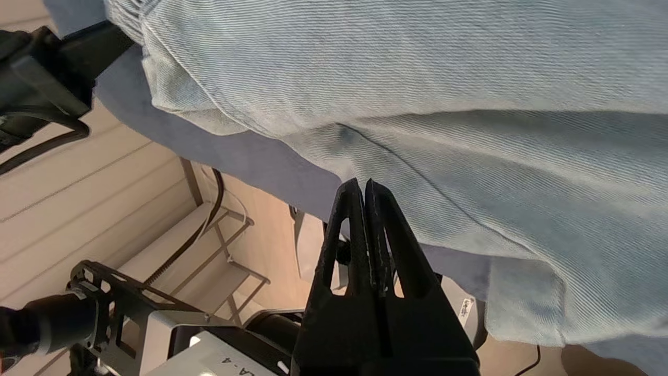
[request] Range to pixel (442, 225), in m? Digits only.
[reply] 0.175
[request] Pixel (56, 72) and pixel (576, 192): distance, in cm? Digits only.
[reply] 33.7
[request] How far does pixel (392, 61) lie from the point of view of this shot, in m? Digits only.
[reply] 0.123
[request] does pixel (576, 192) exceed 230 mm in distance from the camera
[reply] no
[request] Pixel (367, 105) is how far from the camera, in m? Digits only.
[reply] 0.144
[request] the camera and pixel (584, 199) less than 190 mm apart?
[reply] yes
